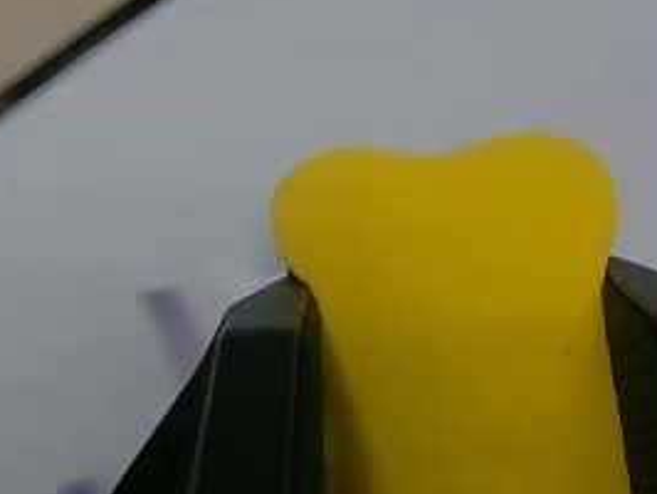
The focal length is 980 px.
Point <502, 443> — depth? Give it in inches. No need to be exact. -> 4 in
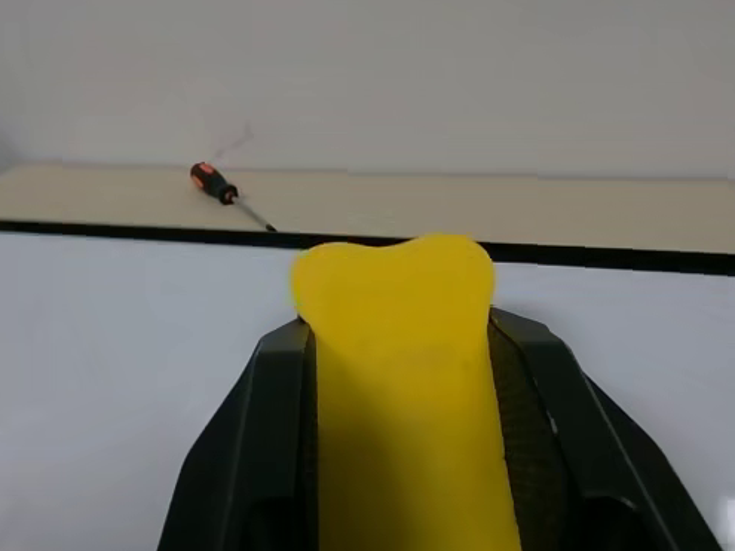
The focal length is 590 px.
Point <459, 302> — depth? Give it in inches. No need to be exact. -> 4 in
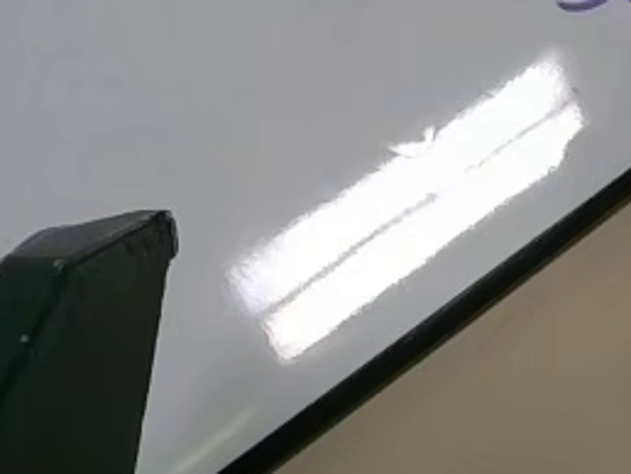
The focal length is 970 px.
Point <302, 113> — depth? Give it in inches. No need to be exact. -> 8 in
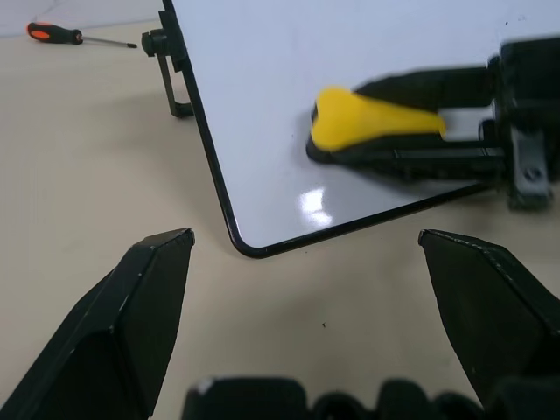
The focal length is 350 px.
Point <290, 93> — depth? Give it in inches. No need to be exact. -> 7 in
